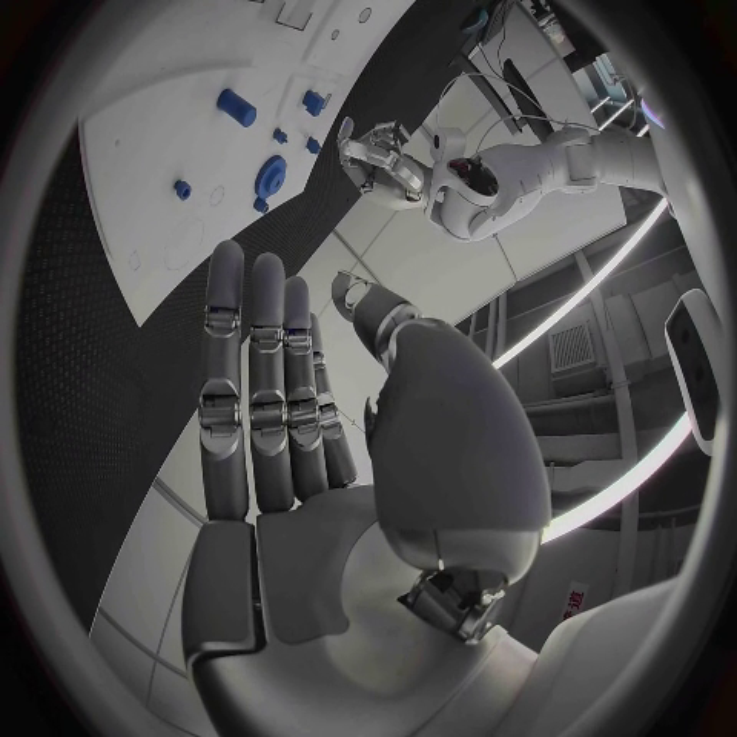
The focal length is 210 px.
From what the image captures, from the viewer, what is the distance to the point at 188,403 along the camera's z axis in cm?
50.2

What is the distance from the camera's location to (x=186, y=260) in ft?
0.67

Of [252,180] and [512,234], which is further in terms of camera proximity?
[512,234]

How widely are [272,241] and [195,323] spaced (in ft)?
0.83

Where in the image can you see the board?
(154, 131)

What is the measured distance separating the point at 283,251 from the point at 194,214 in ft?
1.48

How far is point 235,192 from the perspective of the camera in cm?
21.3

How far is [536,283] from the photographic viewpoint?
2.91 meters

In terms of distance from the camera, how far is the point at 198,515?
3.305ft

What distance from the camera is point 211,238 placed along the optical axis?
8.98 inches

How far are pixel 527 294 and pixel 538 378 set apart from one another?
5.058 feet

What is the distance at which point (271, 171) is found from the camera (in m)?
0.23

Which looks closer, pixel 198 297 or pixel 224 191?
pixel 224 191

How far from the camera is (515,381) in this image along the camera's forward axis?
8.192ft

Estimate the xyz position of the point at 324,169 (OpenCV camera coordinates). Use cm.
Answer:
(-9.5, -40.3, 42.7)

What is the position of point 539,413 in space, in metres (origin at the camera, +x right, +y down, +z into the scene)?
(2.201, 0.448, 1.997)

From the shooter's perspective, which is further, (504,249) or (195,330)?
(504,249)

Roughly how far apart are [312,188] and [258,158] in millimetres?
286
